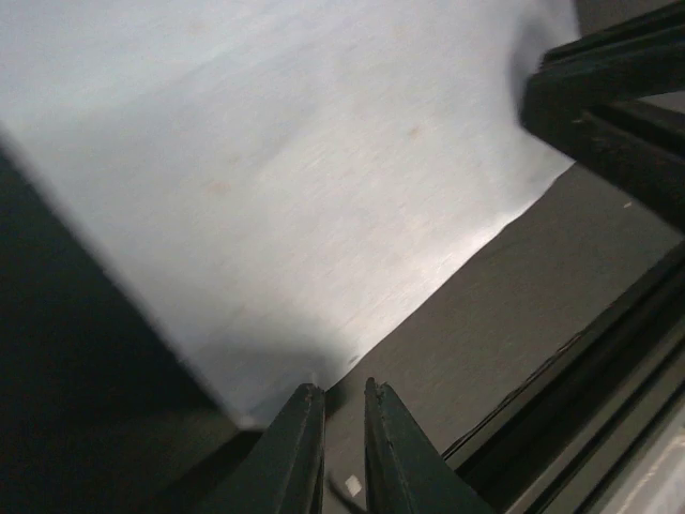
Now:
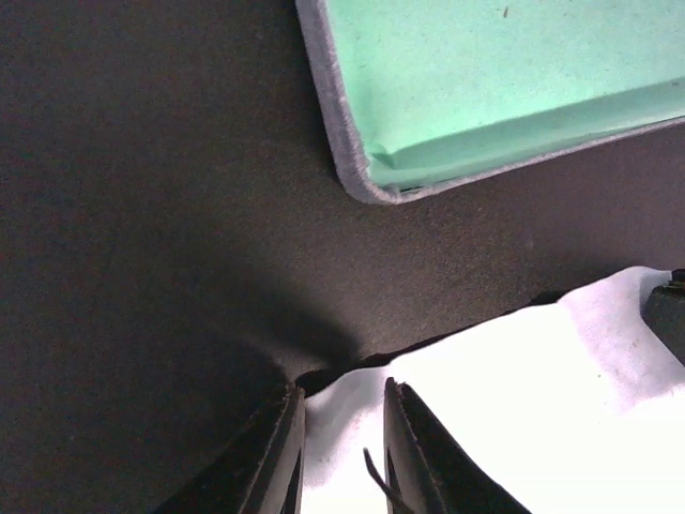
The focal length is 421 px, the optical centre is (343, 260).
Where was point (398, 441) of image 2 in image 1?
on the gripper
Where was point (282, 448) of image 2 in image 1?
on the gripper
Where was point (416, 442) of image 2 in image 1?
on the gripper
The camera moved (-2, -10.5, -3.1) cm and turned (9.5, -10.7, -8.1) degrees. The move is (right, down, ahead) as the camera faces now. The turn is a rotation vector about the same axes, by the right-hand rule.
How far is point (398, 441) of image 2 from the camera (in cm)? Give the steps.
Match in image 1: it moves with the camera, so can't triangulate
Depth ~ 7.7 cm
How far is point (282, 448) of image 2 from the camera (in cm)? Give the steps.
Match in image 1: it moves with the camera, so can't triangulate
Depth ~ 7.0 cm
